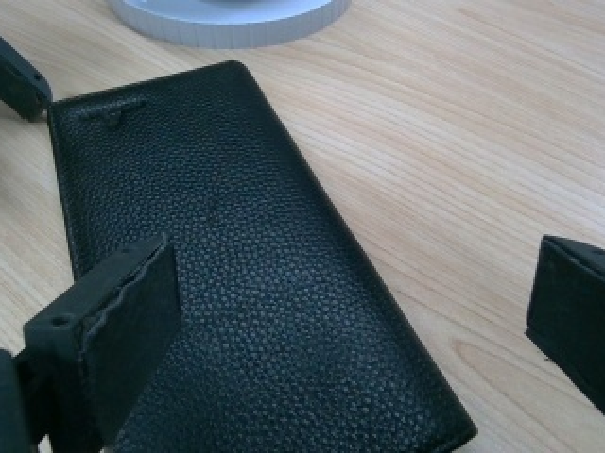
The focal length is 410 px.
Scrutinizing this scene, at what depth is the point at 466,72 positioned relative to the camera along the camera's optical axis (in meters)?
0.24

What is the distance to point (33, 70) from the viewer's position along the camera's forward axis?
18.7 cm

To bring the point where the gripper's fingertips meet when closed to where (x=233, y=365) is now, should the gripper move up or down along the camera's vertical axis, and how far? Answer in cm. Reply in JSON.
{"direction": "down", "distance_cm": 3.4}

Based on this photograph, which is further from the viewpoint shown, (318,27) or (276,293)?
(318,27)

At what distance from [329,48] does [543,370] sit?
0.20 metres

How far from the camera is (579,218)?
0.17m

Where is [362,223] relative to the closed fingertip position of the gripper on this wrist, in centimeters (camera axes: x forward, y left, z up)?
(5.8, -1.2, 0.8)

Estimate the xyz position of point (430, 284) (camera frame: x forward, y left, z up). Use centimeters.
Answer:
(15.4, -4.8, -2.2)

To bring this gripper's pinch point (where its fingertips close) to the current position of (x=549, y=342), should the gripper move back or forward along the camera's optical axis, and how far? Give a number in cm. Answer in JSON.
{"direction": "back", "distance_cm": 2.7}

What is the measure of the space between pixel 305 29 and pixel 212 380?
0.21m

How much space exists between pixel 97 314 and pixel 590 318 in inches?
3.38

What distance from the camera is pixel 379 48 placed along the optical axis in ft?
0.81

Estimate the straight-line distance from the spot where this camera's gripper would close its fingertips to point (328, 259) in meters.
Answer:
0.03

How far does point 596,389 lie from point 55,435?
0.302 ft

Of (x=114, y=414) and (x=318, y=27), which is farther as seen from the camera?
(x=318, y=27)

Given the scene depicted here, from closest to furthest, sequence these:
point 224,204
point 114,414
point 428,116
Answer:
point 114,414, point 224,204, point 428,116

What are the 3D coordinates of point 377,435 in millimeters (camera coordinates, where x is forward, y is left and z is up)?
(108, -20, -55)

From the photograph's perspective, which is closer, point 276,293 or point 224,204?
point 276,293

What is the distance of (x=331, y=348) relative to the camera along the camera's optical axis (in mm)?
121

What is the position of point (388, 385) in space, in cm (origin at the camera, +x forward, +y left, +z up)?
(11.5, -2.4, -4.5)

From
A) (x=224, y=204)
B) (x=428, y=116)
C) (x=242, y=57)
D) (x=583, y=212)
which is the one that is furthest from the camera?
(x=242, y=57)

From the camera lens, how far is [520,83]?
0.759 ft

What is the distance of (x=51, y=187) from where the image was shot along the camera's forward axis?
0.17m

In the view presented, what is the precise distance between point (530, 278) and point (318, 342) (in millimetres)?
92

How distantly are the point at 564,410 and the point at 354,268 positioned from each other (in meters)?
0.08

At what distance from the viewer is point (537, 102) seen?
0.728ft

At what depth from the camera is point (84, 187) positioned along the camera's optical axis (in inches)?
6.18
